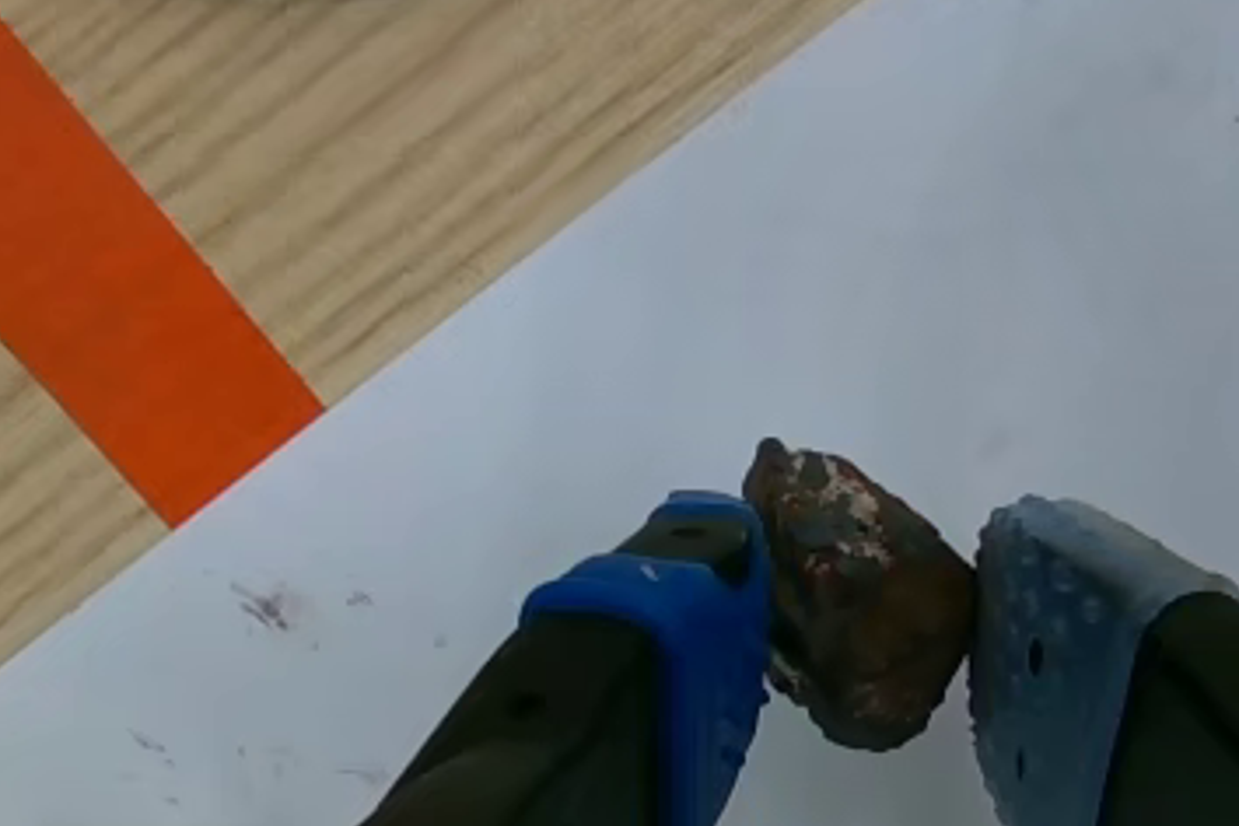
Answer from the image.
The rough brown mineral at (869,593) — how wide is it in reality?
2.1 cm
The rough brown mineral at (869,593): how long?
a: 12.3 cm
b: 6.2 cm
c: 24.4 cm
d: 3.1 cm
d
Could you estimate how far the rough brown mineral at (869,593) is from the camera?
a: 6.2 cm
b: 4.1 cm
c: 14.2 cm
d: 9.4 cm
c
